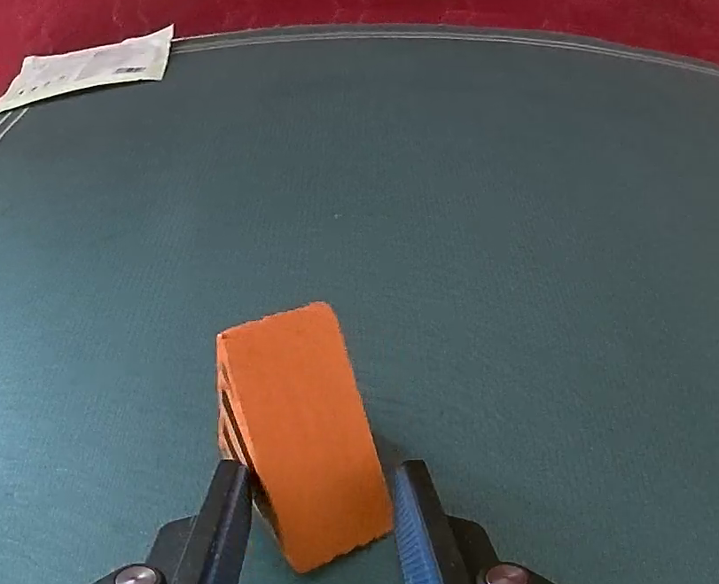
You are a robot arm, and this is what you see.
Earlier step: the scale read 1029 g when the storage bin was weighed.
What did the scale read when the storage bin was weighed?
1029 g
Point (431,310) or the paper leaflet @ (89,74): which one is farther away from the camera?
That's the paper leaflet @ (89,74).
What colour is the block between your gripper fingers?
The block is orange.
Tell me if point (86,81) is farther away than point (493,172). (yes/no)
Yes.
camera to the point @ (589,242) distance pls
Somewhere near 0.215 metres.
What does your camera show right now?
Your two gripper fingers are on either side of an orange block on a dark green surface, with a pale, flat printed item near the far left edge and red material beyond.
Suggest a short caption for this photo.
A gripper closes around a block on a padded surface.
